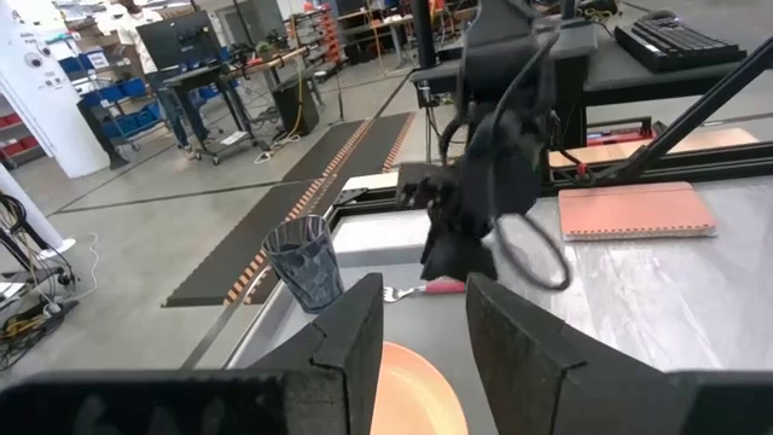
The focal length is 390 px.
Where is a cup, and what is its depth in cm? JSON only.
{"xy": [307, 264], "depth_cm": 48.8}
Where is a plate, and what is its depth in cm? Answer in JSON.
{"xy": [417, 409], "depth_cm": 38.2}
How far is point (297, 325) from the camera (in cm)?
52.9
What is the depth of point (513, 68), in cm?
35.0
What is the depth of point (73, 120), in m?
4.553
